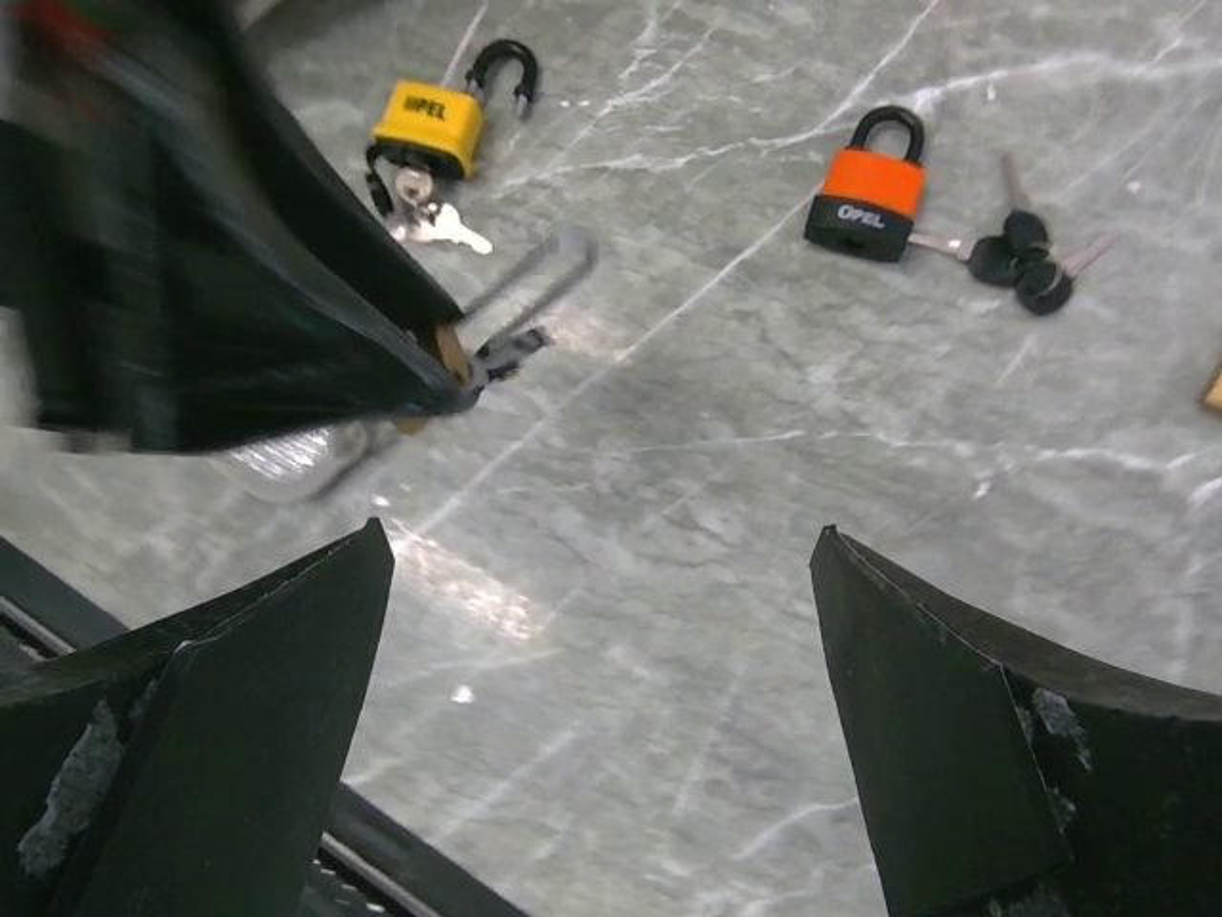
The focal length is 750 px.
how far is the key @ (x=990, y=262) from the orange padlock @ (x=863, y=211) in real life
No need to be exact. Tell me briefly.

It comes to 6 cm.

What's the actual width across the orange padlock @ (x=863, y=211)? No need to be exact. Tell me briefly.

It's about 4 cm across.

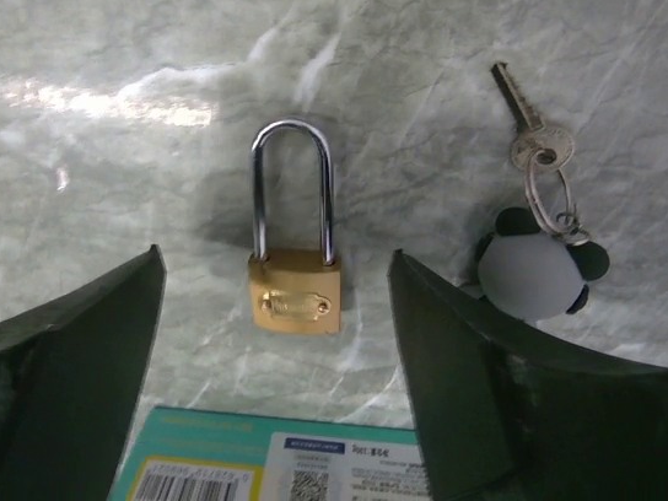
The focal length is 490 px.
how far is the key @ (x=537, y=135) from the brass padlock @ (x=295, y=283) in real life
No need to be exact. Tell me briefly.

It comes to 8 cm.

